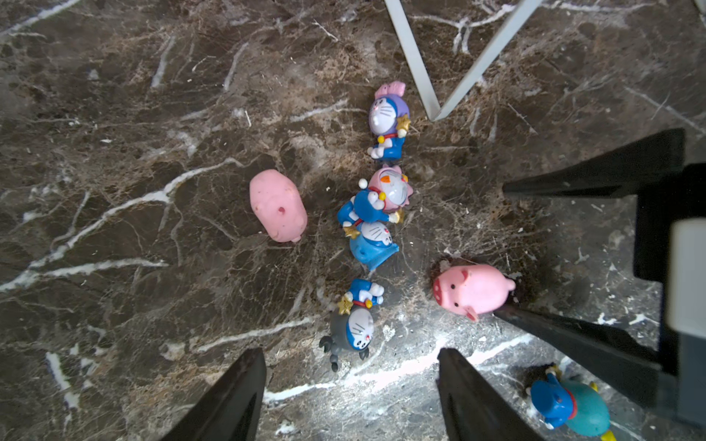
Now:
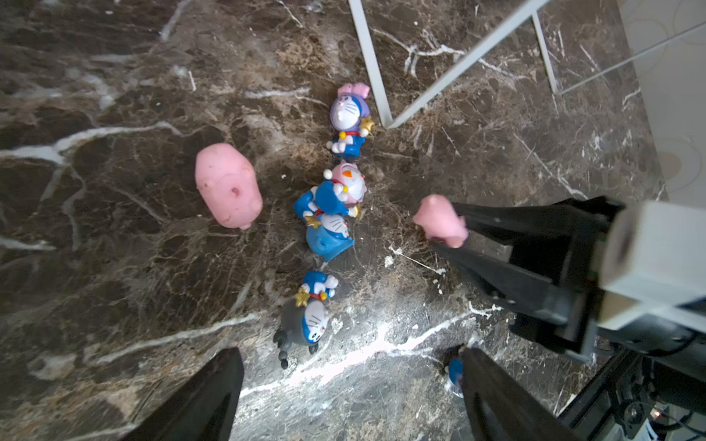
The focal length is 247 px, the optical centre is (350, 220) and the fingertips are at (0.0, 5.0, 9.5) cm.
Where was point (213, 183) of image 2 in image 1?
[262, 205]
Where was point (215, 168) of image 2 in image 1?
[263, 192]
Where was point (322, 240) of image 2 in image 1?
[361, 249]
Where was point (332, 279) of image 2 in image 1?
[376, 287]
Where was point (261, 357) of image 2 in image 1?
[317, 358]
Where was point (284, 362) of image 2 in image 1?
[334, 365]
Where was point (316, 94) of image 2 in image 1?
[354, 103]
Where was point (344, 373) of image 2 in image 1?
[399, 381]
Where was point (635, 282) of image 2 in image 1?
out of view
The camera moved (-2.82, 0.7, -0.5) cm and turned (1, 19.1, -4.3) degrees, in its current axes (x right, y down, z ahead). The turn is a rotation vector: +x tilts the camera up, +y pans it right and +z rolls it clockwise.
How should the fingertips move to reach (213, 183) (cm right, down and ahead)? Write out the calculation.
Same point in image 1: (262, 205)
Lens distortion: small
With the camera's turn undone = (262, 205) rotated by (-1, -19.1, 4.3) degrees = (154, 195)
Shift in x = 154 − 213 = -59 px
Pixels from centre = 154 − 350 = -196 px
Depth = (focal length × move right − pixels from centre × move ahead) ÷ shift = (247 × (-2.82) − (-196) × (-0.5)) ÷ (-59) = (-696.54 − 98) ÷ (-59) = -794.54 ÷ (-59) = 13.5 cm
Right of the camera = (x − centre x) × depth ÷ focal length = (213 − 350) × 13.5 ÷ 247 = -7.5 cm
Down from the camera = (y − centre y) × depth ÷ focal length = (183 − 220) × 13.5 ÷ 247 = -2.0 cm
Offset = (right, down, depth) − fingertips = (-7.5, -2.0, 13.5) − (0.0, 5.0, 9.5) = (-7.5, -7.0, 4.0) cm
Between the fingers? no
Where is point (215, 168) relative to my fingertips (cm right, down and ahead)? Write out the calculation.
Same point in image 1: (263, 192)
Lens distortion: small
With the camera's turn undone = (263, 192) rotated by (-1, -19.1, 4.3) degrees = (157, 180)
Shift in x = 157 − 215 = -58 px
Pixels from centre = 157 − 350 = -193 px
Depth = (focal length × move right − pixels from centre × move ahead) ÷ shift = (247 × (-2.82) − (-193) × (-0.5)) ÷ (-58) = (-696.54 − 96.5) ÷ (-58) = -793.04 ÷ (-58) = 13.7 cm
Right of the camera ≈ -7.5 cm
Down from the camera ≈ -2.7 cm
Offset = (right, down, depth) − fingertips = (-7.5, -2.7, 13.7) − (0.0, 5.0, 9.5) = (-7.5, -7.7, 4.2) cm
Between the fingers? no
